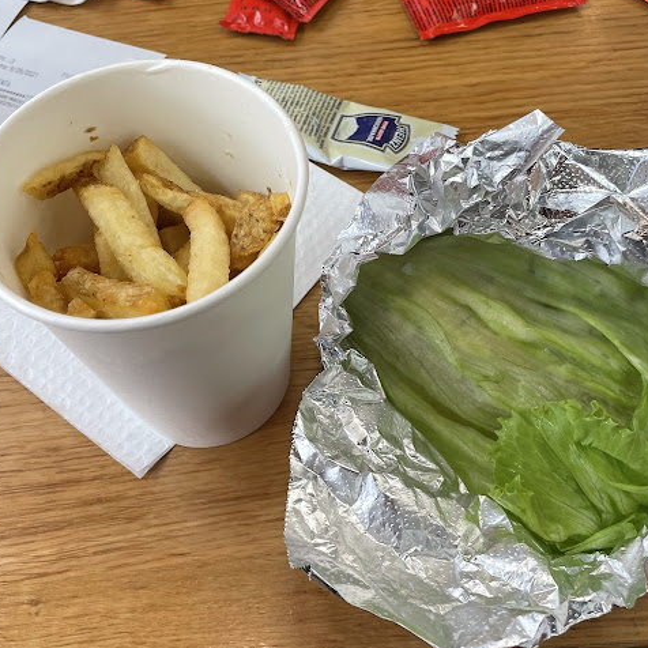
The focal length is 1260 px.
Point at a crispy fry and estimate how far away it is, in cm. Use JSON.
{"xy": [132, 240], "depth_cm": 33.8}
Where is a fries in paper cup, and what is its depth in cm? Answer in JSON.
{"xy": [139, 240], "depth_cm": 33.8}
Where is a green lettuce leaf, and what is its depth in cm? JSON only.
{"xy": [541, 383], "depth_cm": 36.8}
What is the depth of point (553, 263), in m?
0.39
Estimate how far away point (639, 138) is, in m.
0.45
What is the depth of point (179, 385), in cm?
33.9
